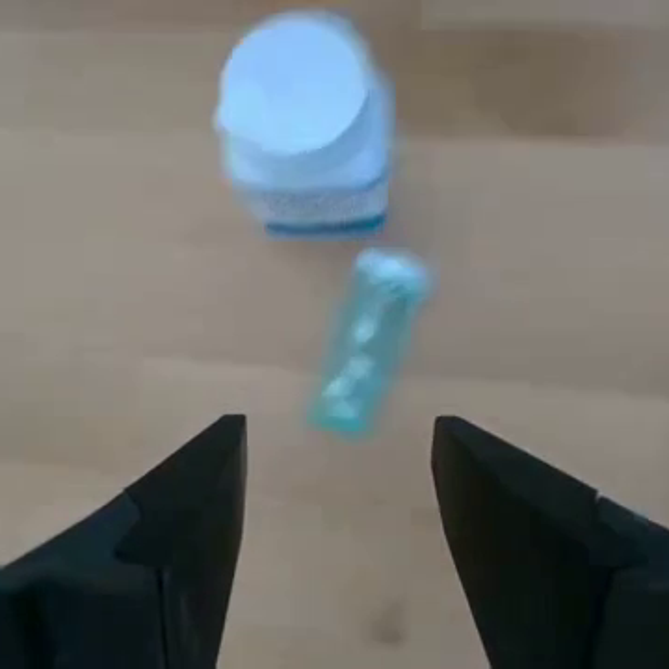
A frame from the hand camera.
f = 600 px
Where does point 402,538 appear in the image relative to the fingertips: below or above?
below

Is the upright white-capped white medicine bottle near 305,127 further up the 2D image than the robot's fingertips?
yes

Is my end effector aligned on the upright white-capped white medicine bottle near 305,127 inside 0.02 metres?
no

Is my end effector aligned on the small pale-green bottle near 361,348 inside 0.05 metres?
yes

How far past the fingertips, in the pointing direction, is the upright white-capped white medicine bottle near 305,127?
0.057 metres

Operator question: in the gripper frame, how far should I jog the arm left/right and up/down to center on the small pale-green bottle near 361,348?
right: 0.015 metres, then down: 0.028 metres

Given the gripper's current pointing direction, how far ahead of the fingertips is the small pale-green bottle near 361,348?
0.108 metres

